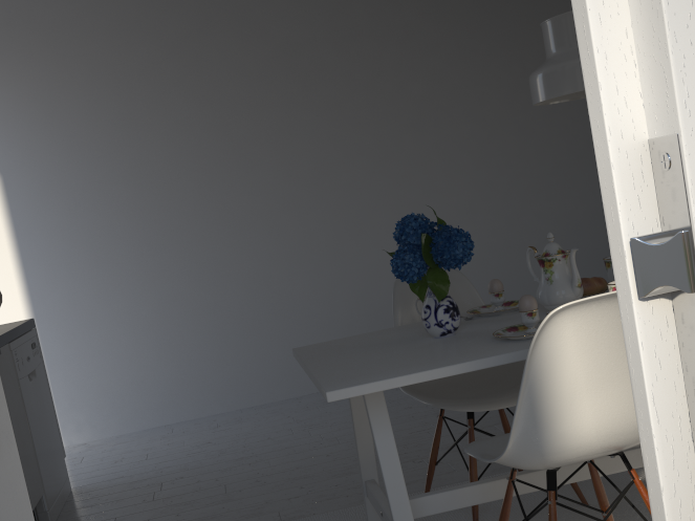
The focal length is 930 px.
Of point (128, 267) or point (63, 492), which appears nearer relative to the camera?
point (63, 492)

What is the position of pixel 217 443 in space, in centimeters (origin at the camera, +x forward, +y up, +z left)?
(471, -94, 67)

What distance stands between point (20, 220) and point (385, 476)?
3596 millimetres

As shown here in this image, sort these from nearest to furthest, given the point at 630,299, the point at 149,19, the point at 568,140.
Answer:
1. the point at 630,299
2. the point at 149,19
3. the point at 568,140

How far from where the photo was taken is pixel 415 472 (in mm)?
3623

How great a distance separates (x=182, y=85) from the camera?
5.39m

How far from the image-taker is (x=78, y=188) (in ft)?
17.4

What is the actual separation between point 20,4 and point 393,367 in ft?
12.8

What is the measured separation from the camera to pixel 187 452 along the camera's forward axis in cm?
465

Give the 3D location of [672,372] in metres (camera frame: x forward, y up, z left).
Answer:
(0.37, -0.04, -0.13)

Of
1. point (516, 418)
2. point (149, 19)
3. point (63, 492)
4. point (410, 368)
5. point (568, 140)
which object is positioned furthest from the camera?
point (568, 140)

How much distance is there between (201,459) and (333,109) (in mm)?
2238

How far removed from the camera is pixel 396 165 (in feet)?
18.4

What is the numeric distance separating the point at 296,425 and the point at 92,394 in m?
1.35

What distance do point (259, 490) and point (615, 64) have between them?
11.7ft

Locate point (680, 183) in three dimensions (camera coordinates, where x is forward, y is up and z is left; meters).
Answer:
(0.35, 0.03, -0.12)

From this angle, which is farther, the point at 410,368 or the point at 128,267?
the point at 128,267

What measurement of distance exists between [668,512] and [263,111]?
5.22m

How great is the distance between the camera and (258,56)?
545 centimetres

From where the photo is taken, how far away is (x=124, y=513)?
377 centimetres

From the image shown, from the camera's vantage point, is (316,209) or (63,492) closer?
(63,492)

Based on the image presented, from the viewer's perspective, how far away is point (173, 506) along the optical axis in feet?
12.3

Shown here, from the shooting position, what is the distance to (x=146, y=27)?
5348 mm
